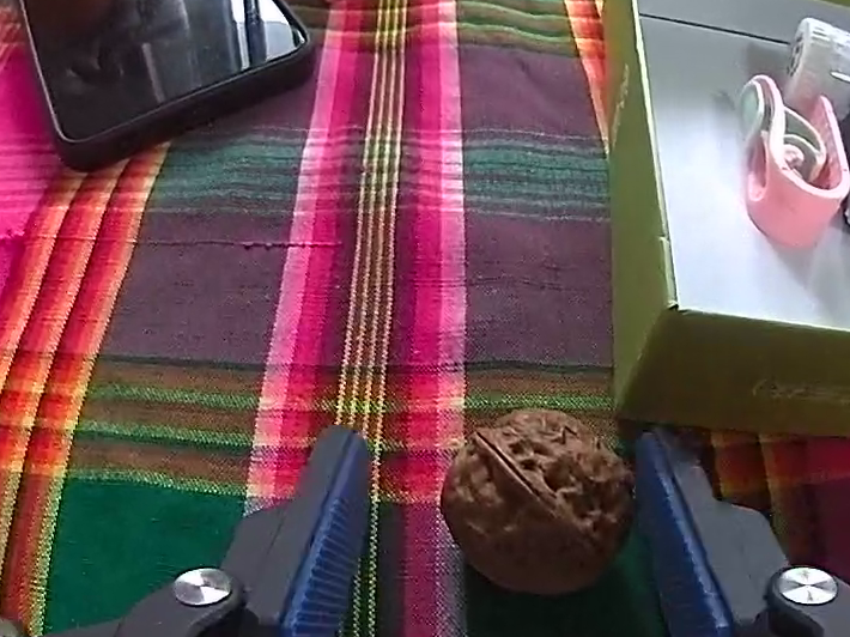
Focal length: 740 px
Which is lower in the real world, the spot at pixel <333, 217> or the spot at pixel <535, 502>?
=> the spot at pixel <333, 217>
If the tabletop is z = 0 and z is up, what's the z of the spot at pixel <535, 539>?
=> 0.019 meters
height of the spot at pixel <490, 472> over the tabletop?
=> 0.021 meters
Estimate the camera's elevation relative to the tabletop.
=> 0.124 meters
